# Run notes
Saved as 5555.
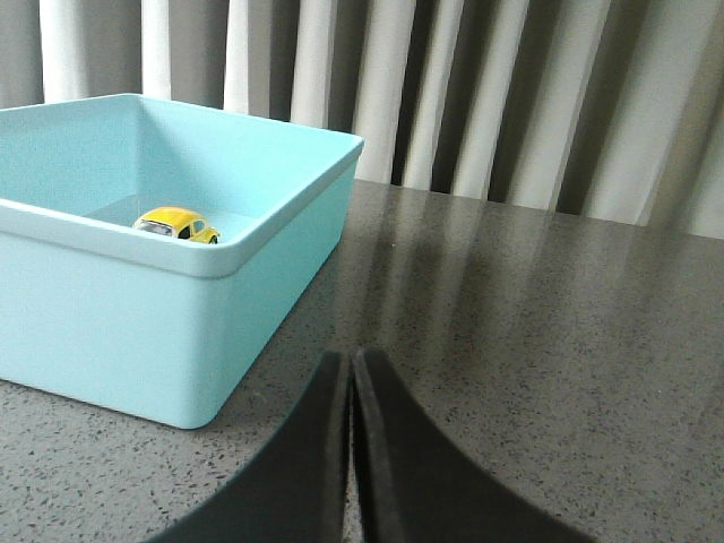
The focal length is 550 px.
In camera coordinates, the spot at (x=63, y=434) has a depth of 0.261 m.
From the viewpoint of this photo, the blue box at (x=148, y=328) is 0.245 m away.
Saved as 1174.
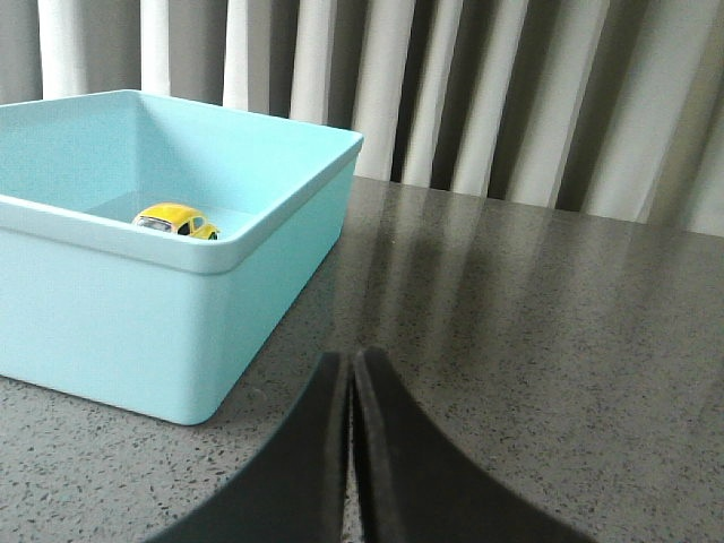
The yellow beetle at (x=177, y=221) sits 0.403 m from the camera.
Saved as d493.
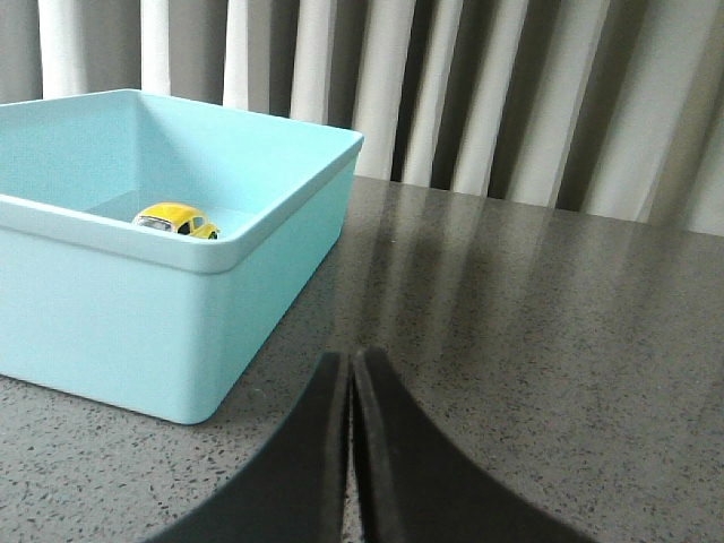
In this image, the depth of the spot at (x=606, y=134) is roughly 0.738 m.
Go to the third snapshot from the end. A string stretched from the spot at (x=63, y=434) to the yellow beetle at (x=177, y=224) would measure 0.176 m.
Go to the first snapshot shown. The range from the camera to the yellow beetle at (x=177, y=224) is 0.403 m.
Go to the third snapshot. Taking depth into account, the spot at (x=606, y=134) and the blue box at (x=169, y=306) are 0.667 m apart.
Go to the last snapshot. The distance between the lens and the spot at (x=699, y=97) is 0.698 m.
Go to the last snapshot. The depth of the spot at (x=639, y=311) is 0.479 m.
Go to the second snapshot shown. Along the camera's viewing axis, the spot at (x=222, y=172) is 0.550 m out.
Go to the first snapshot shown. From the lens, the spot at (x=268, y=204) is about 0.552 m away.
